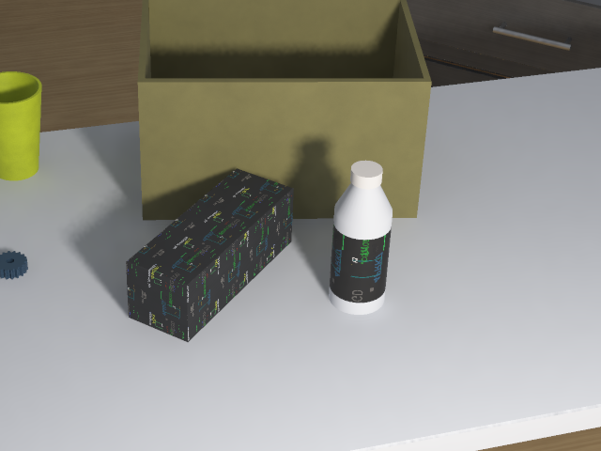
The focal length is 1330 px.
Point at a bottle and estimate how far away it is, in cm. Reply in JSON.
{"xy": [361, 242], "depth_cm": 127.0}
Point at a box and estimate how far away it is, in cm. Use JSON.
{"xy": [209, 254], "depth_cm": 127.6}
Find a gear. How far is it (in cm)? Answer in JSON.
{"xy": [12, 265], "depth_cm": 134.6}
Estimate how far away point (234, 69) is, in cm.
155.9
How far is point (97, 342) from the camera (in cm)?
127.0
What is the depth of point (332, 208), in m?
1.45
